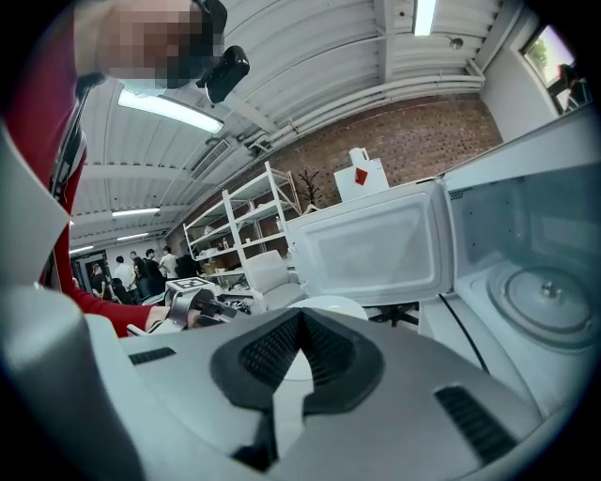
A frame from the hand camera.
Input: Can you tell if point (387, 301) is closer to the camera than point (356, 161)? Write 1 for yes and 0 for no.
Output: 1
Input: Distance of point (387, 301) relative to point (356, 161) (feet)? Tell me briefly.
Output: Close to 5.1 ft.
Input: From where this photo was taken, how far away is point (224, 193) (feet)? Answer in a sentence.
Output: It's 6.8 ft away.
Input: Please report the distance between the lens and point (313, 282). Answer in feet. Answer in a sentence.
Output: That's 1.1 ft.
Input: distance camera point (296, 324)
Answer in feet. Answer in a sentence.
Output: It's roughly 0.3 ft from the lens.
Input: What depth would a depth sensor at the camera report for point (295, 172) (feet)? Tell me briefly.
Output: About 7.3 ft.
Input: Could you estimate how far point (358, 169) is from the camera (feet)? Tell me briefly.
Output: Estimated at 4.3 ft.
